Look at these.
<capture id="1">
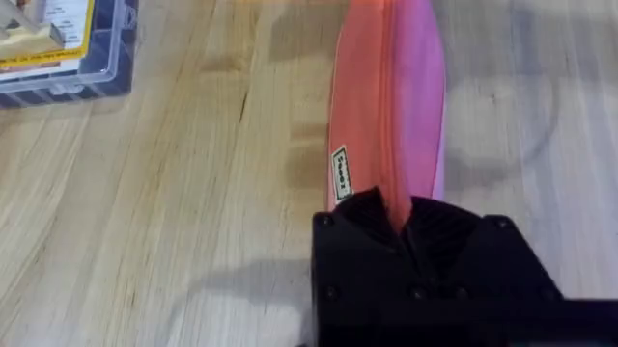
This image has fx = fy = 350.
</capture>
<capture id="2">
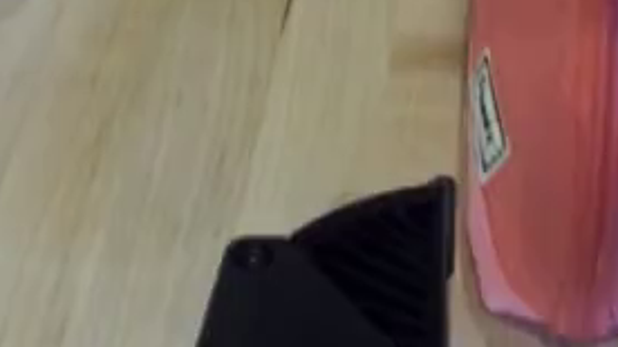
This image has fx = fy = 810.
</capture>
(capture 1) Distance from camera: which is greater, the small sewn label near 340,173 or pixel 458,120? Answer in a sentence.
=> Pixel 458,120 lies farther out.
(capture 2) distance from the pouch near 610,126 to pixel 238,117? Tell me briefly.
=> Around 16.0 centimeters, point to point.
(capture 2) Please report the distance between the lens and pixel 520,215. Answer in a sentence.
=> It's 22.8 centimeters away.
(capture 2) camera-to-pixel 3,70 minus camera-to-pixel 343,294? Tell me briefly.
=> About 20.1 centimeters further away.
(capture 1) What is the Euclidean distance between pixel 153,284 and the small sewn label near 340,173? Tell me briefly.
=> Looks like 16.3 centimeters.
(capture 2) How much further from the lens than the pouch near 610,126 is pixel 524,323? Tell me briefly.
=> Roughly 6.6 centimeters farther from the camera.
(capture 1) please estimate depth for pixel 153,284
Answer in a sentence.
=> I'd say 26.3 centimeters.
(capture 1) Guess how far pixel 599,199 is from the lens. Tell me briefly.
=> Approximately 26.2 centimeters.
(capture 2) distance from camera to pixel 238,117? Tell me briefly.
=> Approximately 31.8 centimeters.
